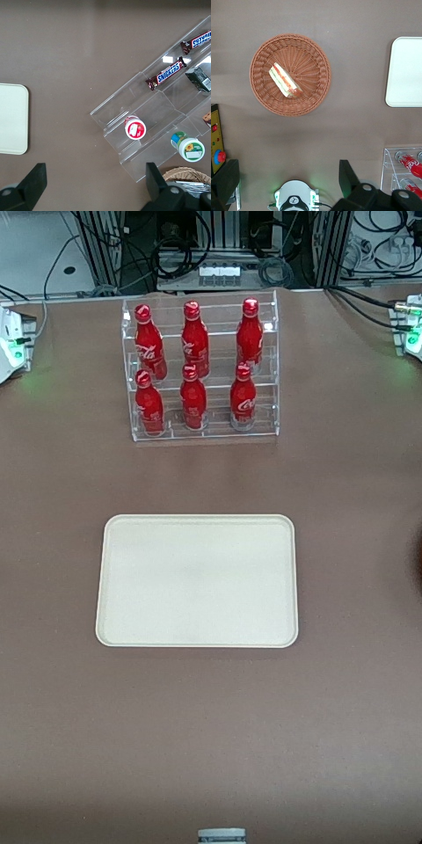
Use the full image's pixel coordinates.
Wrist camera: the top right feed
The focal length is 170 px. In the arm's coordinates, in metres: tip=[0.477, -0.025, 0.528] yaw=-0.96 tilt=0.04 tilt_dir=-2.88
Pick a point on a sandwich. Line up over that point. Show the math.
Sandwich: at (286, 80)
Going straight down, the gripper lands at: (301, 95)
Gap right in the picture ≈ -0.047 m
Gap up in the picture ≈ 0.058 m
Picture right, in the arm's axes = (cos(yaw), sin(yaw)) = (cos(-0.96), sin(-0.96)) = (0.574, -0.819)
Picture up, in the arm's axes = (-sin(yaw), cos(yaw)) = (0.819, 0.574)
Move = gap right * picture right + gap up * picture up = -0.047 * (0.574, -0.819) + 0.058 * (0.819, 0.574) = (0.021, 0.072) m
Goal = tip + move = (0.477, -0.025) + (0.021, 0.072) = (0.498, 0.047) m
Distance to move = sqrt(0.021^2 + 0.072^2) = 0.075 m
Lined up before the move (within 0.02 m)? 0.075 >= 0.02, so no
